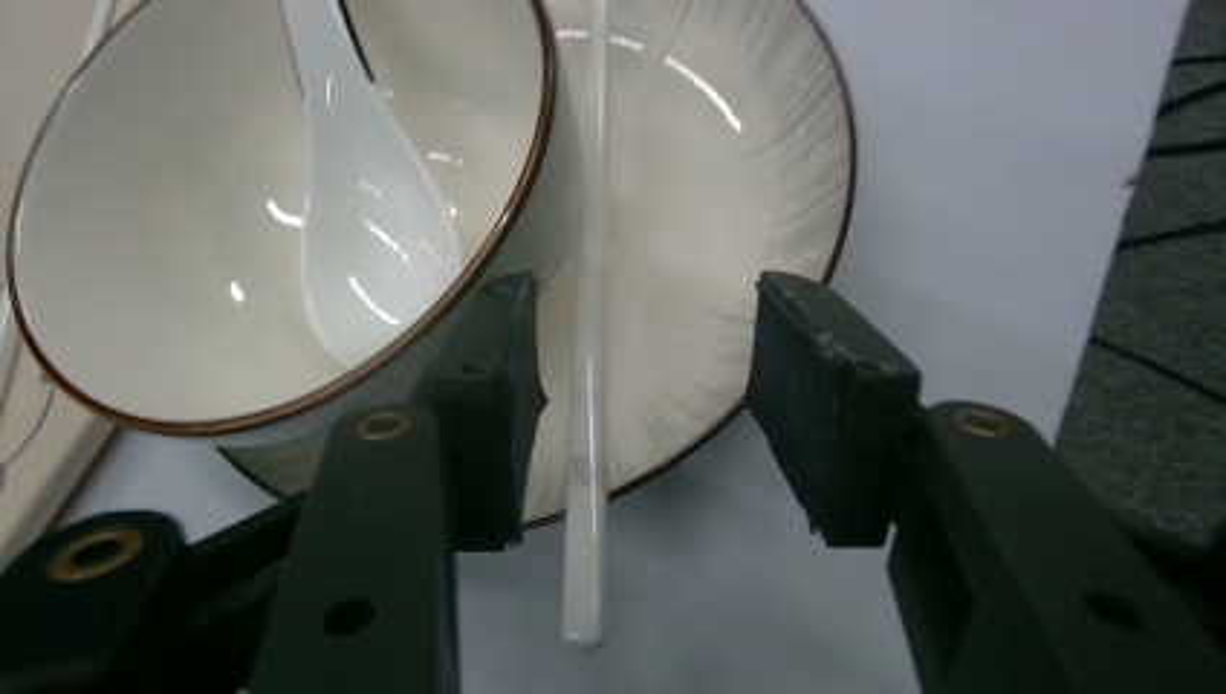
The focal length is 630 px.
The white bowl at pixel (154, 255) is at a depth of 141 mm.
